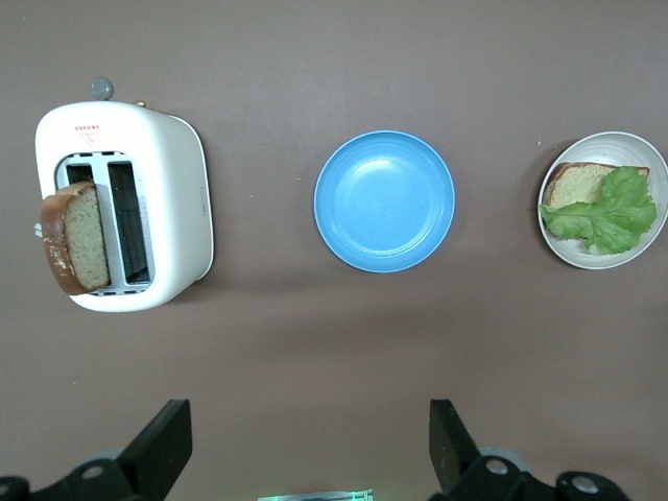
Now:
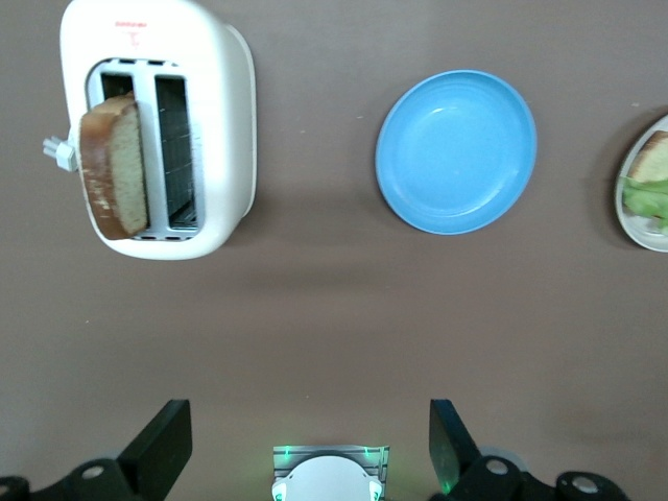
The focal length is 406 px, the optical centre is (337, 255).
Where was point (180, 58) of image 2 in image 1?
[125, 148]
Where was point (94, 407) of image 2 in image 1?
hidden
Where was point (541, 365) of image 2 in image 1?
[508, 392]
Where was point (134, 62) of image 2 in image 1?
[91, 154]
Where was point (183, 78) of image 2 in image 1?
[130, 163]
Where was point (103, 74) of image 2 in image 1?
[69, 166]
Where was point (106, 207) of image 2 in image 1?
[64, 266]
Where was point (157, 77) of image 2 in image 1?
[109, 164]
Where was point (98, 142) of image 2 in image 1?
[56, 216]
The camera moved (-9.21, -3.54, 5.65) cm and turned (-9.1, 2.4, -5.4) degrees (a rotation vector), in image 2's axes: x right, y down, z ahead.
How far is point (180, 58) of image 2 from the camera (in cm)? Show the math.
Same point in image 1: (125, 148)
Lens distortion: small
Corrected for the turn = (125, 148) rotated by (9.1, -2.4, 5.4) degrees = (104, 49)
Disparity in x = 104 - 180 = -76 px
Pixels from centre = 104 - 337 = -233 px
Depth = (focal length * move right - pixels from centre * move ahead) / disparity = (406 * (-9.21) - (-233) * 5.65) / (-76) = (-3739.26 - (-1316.45)) / (-76) = -2422.81 / (-76) = 31.9 cm
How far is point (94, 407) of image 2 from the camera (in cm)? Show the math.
Same point in image 1: hidden, so can't triangulate
Depth by eye ~ 62.2 cm
